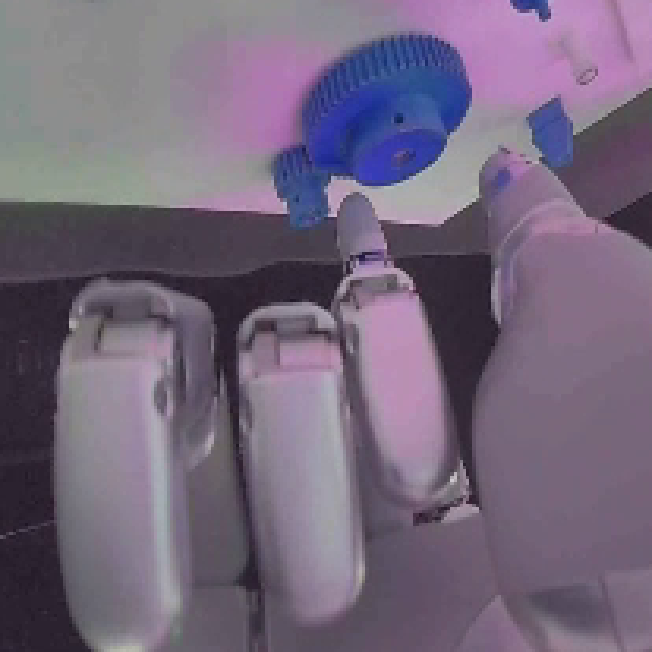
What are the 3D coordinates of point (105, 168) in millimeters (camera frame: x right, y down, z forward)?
(-76, -38, 135)

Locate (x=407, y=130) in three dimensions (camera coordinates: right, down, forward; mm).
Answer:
(24, -50, 129)

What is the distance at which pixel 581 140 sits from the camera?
0.23m

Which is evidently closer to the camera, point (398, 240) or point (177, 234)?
point (177, 234)

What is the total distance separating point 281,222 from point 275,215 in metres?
0.01

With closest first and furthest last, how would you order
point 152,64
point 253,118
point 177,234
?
point 152,64
point 253,118
point 177,234

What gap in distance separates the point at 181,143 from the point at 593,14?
6.01 inches

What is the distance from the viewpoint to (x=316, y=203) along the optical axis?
0.16 metres

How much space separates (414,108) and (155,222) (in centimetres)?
11.7

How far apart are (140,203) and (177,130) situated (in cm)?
4.2

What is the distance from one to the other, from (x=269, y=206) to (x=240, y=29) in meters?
0.10

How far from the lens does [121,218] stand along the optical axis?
0.17 meters

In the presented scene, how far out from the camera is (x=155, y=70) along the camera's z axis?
10.5 cm

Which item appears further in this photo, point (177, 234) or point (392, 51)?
point (177, 234)

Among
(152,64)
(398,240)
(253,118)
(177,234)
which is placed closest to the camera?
(152,64)

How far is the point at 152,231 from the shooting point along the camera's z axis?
0.19m

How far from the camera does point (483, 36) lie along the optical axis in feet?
0.40

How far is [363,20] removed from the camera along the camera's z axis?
108 mm

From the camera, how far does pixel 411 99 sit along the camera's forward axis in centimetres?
12.5

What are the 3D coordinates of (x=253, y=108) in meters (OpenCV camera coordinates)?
(-0.026, -0.054, 0.132)

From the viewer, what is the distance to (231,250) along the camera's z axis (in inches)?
9.35

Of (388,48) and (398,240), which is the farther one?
(398,240)

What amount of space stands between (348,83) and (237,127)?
0.04 m
